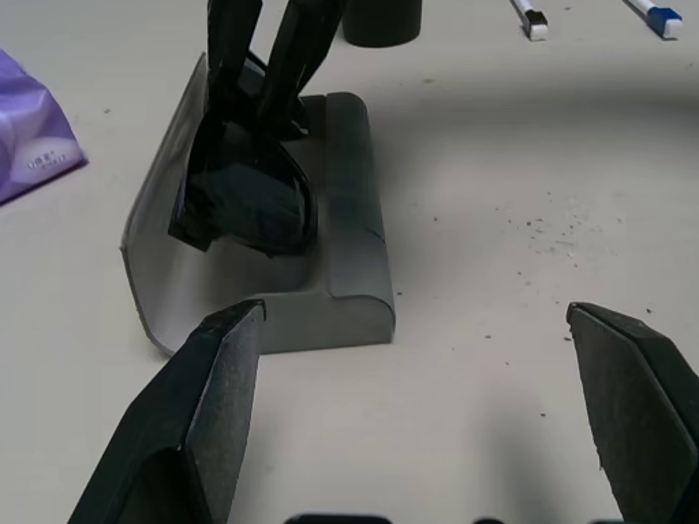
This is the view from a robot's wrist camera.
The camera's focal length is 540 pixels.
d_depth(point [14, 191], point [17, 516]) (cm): 12.2
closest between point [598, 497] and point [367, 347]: point [598, 497]
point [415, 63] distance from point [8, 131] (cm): 24.5
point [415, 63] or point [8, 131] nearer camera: point [8, 131]
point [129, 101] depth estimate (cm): 35.9
